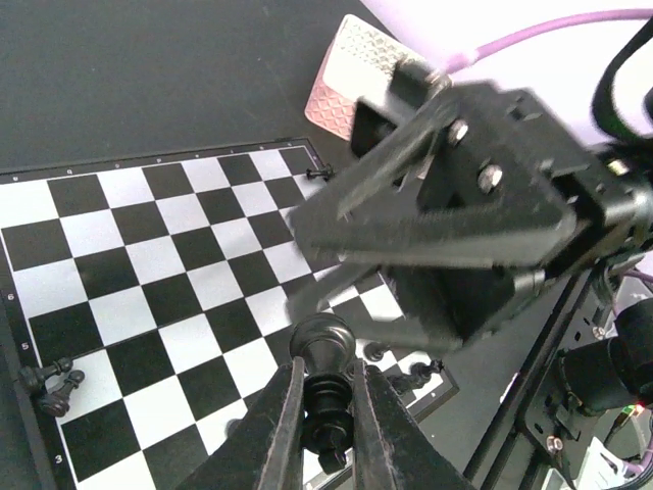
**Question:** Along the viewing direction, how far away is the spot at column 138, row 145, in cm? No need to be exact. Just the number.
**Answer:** 33

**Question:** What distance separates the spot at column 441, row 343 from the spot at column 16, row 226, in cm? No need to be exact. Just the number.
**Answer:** 26

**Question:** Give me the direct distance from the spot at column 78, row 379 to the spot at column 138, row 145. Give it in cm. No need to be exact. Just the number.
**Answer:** 20

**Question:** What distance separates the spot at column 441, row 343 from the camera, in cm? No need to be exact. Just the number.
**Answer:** 18

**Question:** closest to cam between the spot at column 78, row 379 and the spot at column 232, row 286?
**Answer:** spot at column 78, row 379

